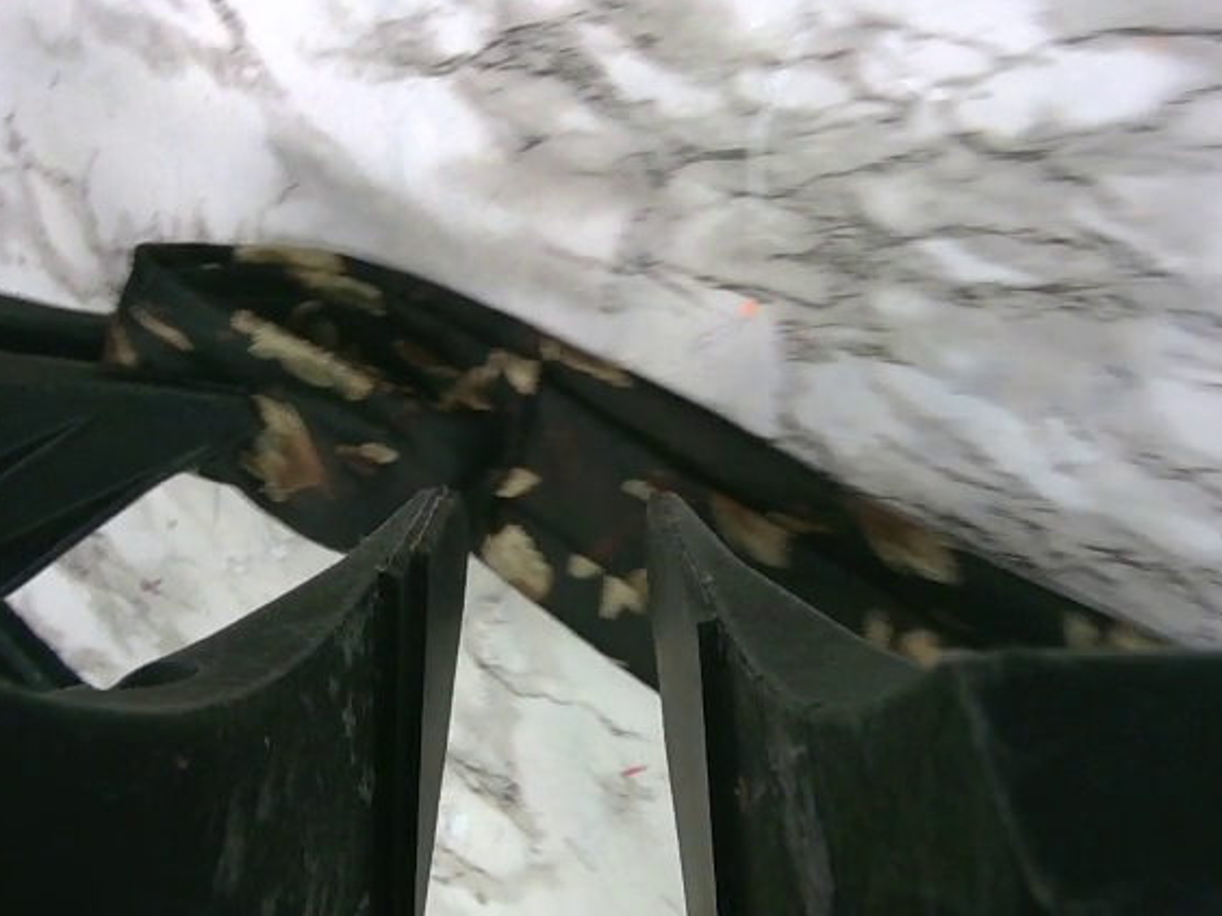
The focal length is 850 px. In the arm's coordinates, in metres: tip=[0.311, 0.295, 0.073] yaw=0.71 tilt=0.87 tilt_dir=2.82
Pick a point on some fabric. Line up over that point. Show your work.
Fabric: at (391, 389)
Spot straight below the gripper: (678, 457)
Gap right in the picture ≈ -0.059 m
Gap up in the picture ≈ 0.015 m
Picture right, in the arm's axes = (cos(yaw), sin(yaw)) = (cos(0.71), sin(0.71)) = (0.758, 0.652)
Picture up, in the arm's axes = (-sin(yaw), cos(yaw)) = (-0.652, 0.758)
Move = gap right × picture right + gap up × picture up = -0.059 × (0.758, 0.652) + 0.015 × (-0.652, 0.758) = (-0.055, -0.027) m
Goal = tip + move = (0.311, 0.295) + (-0.055, -0.027) = (0.256, 0.268) m
Distance to move = √((-0.055)² + (-0.027)²) = 0.061 m
Lined up to begin with (within 0.02 m)? 0.061 ≥ 0.02, so no
